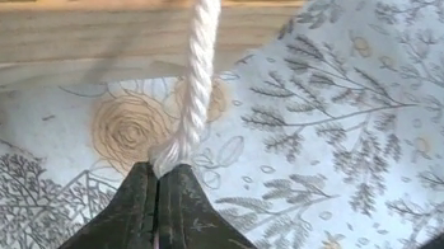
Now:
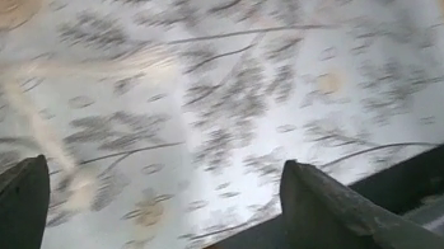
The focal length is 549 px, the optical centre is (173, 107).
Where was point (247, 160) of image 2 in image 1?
[387, 204]
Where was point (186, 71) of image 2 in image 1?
[329, 143]
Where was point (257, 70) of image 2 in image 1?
[374, 138]
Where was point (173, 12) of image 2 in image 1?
[310, 102]
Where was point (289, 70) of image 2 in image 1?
[395, 137]
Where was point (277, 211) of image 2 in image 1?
[419, 243]
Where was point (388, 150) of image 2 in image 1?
out of view
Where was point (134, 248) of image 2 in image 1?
out of view
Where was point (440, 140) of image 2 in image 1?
out of view
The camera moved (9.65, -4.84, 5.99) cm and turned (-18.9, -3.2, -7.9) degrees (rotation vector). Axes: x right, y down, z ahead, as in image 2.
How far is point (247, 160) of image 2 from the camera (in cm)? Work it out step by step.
Match in image 1: (387, 204)
Lens distortion: small
Corrected for the turn = (387, 204) rotated by (18.9, 3.2, 7.9) degrees = (417, 53)
Disparity in x = 417 - 247 = 170 px
Pixels from centre = 417 - 173 = 244 px
Depth = (focal length · move right - pixels from centre · move ahead) / disparity = (549 · 9.65 - 244 · 5.99) / 170 = (5297.85 - 1461.56) / 170 = 3836.29 / 170 = 22.6 cm
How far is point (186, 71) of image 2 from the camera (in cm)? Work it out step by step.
Match in image 1: (329, 143)
Lens distortion: small
Corrected for the turn = (329, 143) rotated by (18.9, 3.2, 7.9) degrees = (374, -17)
Disparity in x = 374 - 186 = 188 px
Pixels from centre = 374 - 173 = 201 px
Depth = (focal length · move right - pixels from centre · move ahead) / disparity = (549 · 9.65 - 201 · 5.99) / 188 = (5297.85 - 1203.99) / 188 = 4093.86 / 188 = 21.8 cm
